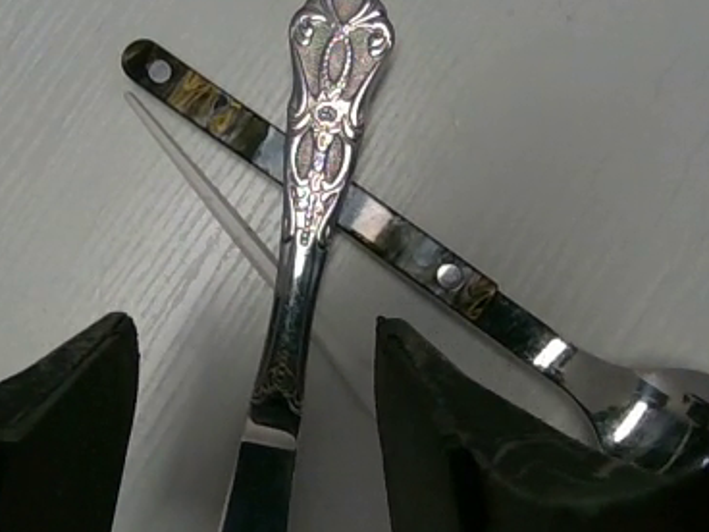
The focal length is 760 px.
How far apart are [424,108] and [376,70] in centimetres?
2.1

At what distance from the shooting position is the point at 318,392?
0.665 ft

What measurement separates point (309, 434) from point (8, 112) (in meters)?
0.120

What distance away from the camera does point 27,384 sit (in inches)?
3.98

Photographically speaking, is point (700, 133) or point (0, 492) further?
point (700, 133)

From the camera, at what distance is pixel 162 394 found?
20.0 centimetres

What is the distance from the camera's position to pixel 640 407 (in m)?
0.199

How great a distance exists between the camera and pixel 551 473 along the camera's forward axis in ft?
0.248

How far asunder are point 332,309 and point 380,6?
7.9cm

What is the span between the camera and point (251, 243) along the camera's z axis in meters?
0.202

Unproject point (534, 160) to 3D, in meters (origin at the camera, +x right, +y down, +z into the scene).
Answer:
(0.048, -0.028, 0.208)

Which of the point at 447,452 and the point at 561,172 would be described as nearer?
the point at 447,452

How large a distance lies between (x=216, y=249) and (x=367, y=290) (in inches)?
1.64

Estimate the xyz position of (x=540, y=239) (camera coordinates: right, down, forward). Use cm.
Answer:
(4.9, -0.7, 20.8)

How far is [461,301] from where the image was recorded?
7.71 inches

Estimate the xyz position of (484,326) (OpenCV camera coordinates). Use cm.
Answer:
(3.3, 1.5, 19.7)

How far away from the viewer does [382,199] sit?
20.6 cm

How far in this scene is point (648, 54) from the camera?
0.211 m

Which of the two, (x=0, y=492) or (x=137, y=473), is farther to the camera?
(x=137, y=473)

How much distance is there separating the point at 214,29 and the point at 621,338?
137mm

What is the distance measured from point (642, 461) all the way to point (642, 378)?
0.82 inches
